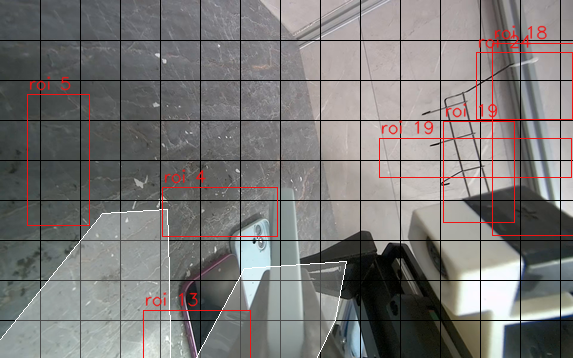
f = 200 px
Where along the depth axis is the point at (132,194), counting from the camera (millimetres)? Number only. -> 170
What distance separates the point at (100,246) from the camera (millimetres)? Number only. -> 147
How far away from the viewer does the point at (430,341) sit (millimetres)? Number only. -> 104
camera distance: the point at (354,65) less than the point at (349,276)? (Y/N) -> N.
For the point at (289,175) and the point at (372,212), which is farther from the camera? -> point at (372,212)
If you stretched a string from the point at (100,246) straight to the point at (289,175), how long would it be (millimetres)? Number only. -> 311
